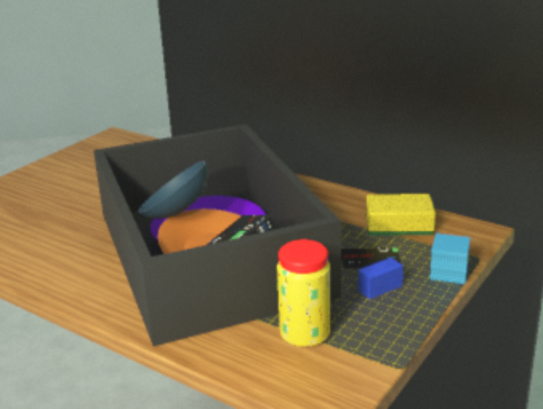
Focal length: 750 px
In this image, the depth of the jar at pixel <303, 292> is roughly 35.4 inches.
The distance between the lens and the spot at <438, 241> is 41.7 inches.
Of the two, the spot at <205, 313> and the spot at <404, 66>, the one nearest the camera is the spot at <205, 313>.
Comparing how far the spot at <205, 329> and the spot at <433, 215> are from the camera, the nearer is the spot at <205, 329>.
